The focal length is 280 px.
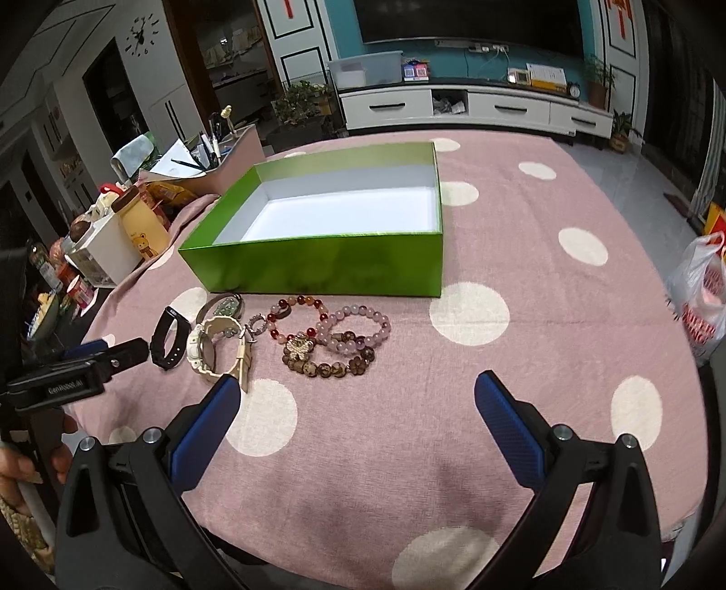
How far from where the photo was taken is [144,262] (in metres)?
0.422

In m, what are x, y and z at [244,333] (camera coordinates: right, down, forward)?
(-0.104, 0.035, 0.238)

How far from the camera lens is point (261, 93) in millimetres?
2853

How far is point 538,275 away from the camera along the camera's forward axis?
0.783ft

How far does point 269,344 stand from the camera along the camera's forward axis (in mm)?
249

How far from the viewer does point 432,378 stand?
0.199m

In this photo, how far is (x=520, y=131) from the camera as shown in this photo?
144.5 centimetres

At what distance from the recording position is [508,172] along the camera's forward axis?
0.375 m

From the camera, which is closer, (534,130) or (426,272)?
(426,272)

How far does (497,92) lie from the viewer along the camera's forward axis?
127.0cm

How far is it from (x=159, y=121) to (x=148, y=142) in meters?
2.480

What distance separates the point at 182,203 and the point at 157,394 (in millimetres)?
436

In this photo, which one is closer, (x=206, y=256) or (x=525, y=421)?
(x=525, y=421)

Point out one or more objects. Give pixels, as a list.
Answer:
- bead bracelets [336, 336]

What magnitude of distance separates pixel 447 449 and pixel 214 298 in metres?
0.289

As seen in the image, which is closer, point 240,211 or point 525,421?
point 525,421

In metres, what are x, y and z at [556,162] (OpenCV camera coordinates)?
(0.375, -0.251, 0.386)

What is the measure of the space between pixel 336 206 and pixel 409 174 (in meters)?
0.111
